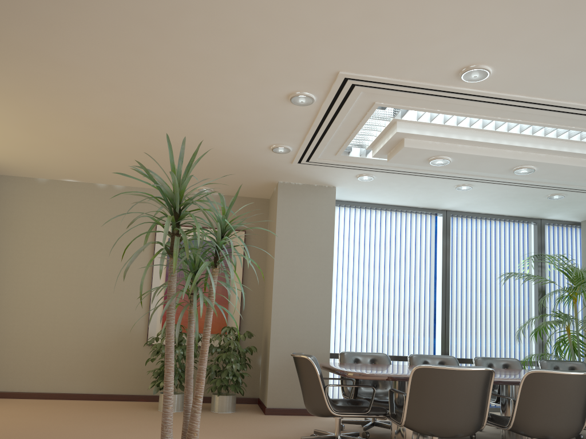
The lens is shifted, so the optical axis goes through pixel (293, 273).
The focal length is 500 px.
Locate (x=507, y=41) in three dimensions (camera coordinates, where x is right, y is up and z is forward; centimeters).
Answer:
(143, 155, 337)

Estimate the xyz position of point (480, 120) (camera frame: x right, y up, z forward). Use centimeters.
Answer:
(178, 145, 479)

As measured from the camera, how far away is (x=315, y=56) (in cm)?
366

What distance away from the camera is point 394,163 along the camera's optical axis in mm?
5284

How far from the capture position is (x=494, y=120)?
481 cm

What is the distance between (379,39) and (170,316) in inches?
91.4

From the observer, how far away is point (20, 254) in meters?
6.96

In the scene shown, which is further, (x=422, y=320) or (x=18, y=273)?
(x=422, y=320)

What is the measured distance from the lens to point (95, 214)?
718 centimetres

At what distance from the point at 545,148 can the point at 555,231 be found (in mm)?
3793

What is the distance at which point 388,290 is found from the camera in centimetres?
767

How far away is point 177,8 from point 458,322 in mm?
6119

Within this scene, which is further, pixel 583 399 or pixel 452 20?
pixel 583 399

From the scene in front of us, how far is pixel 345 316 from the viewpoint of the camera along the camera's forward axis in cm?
748

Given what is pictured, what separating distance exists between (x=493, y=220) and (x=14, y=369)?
24.2 feet

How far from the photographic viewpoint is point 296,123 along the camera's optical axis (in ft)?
15.9

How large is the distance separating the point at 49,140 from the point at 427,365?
467cm

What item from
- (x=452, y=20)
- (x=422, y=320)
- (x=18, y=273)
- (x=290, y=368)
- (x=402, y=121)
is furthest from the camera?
(x=422, y=320)

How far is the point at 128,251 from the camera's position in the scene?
7203 millimetres

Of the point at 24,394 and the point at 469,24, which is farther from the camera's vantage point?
the point at 24,394

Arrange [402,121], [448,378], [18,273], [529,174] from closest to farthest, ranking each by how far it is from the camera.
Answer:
[448,378], [402,121], [529,174], [18,273]

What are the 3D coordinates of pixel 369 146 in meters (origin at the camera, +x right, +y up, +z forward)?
(0.81, 1.34, 5.33)

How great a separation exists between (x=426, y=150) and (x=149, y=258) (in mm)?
4211
